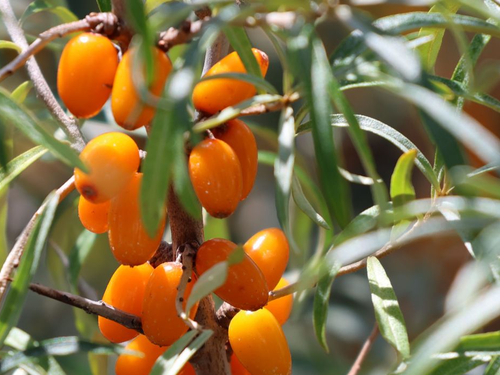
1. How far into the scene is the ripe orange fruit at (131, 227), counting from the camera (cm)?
13.3
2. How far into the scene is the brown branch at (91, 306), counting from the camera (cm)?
14.3
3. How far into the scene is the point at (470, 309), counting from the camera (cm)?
11.3
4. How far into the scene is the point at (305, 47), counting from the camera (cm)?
11.8
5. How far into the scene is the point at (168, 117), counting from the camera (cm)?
11.7
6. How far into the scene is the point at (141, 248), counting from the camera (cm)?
13.5
